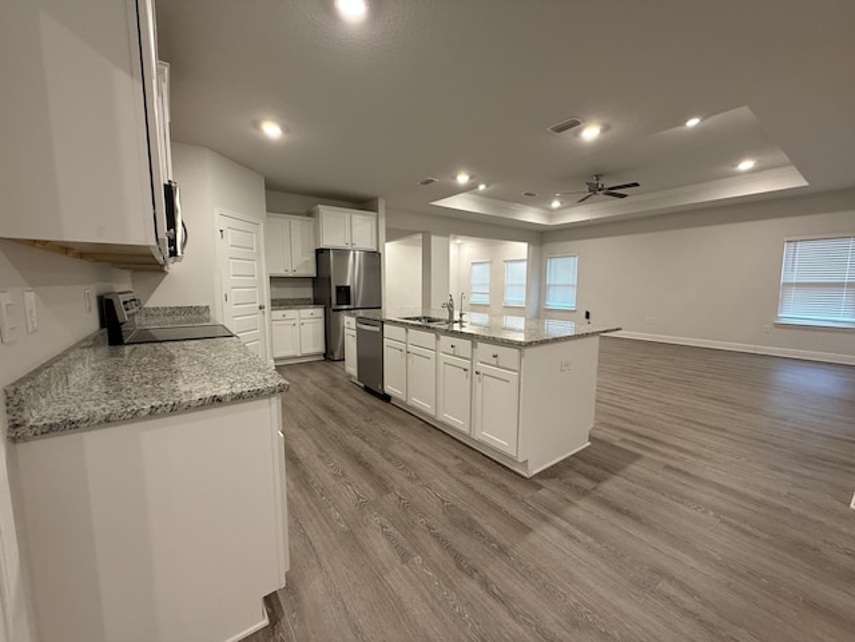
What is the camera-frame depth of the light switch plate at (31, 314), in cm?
105.3
